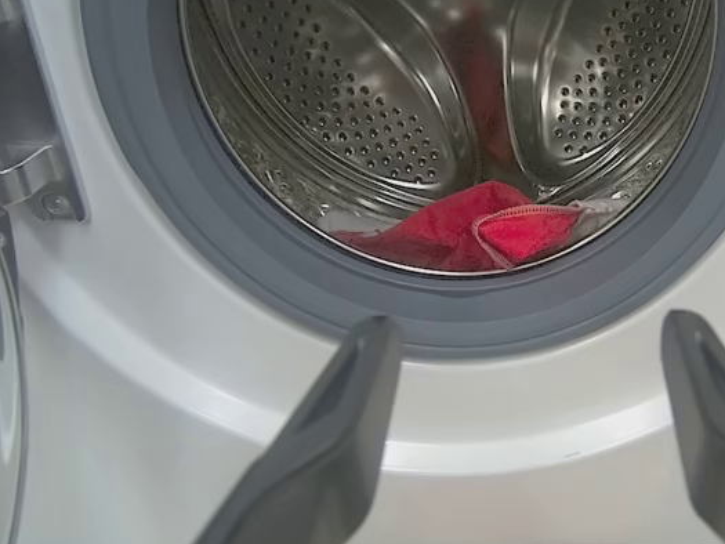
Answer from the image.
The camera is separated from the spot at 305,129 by 0.74 metres.
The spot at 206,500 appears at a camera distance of 0.47 metres.
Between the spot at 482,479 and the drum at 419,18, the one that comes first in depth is the spot at 482,479.
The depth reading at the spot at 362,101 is 0.72 metres.
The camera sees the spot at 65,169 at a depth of 0.37 metres.
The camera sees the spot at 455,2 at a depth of 0.65 metres.
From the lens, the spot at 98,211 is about 0.39 metres away.
